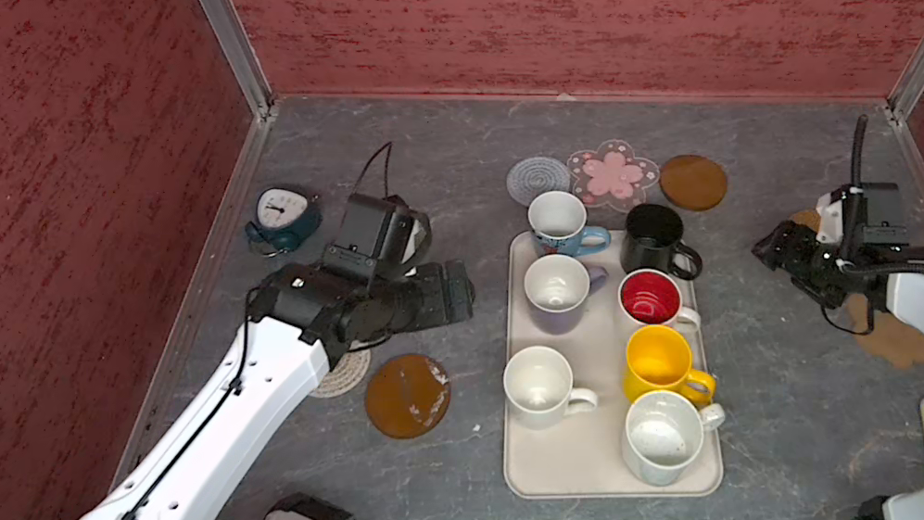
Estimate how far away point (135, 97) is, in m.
0.910
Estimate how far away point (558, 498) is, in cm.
81.4
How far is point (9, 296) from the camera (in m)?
0.699
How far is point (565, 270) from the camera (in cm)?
93.3
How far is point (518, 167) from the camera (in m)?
1.138
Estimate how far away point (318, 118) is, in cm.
122.2
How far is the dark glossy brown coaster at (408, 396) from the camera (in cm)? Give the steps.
Actual size ≈ 11.9 cm
Endpoints: (364, 396), (452, 396)
Size in the image = 452 − 364 = 88 px
Focal length ≈ 670 px
Distance = focal length × actual size ÷ size in the image = 670 × 11.9 ÷ 88 = 90.6 cm
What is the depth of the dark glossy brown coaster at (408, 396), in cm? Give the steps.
Actual size ≈ 10.9 cm
Endpoints: (408, 353), (408, 438)
Size in the image = 438 − 353 = 85 px
Distance = focal length × actual size ÷ size in the image = 670 × 10.9 ÷ 85 = 85.9 cm
